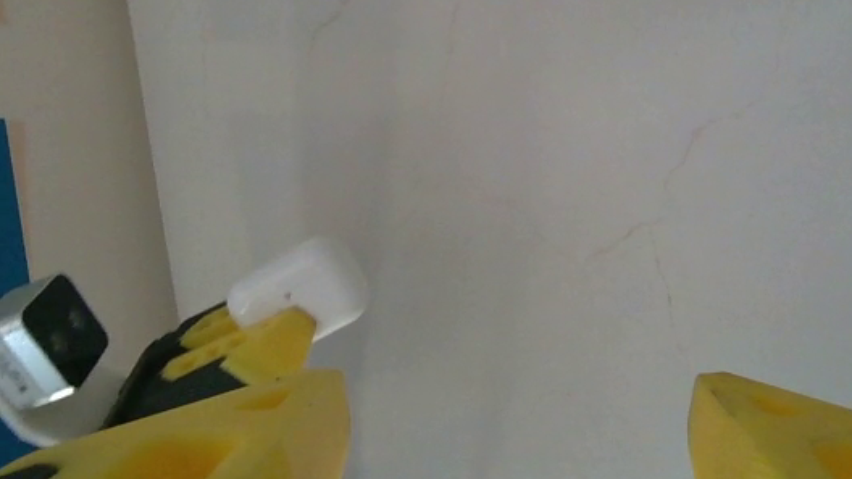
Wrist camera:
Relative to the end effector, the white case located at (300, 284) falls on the left.
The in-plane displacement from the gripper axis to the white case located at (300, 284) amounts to 97 mm to the left and 99 mm down.
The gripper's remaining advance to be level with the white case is 161 mm.
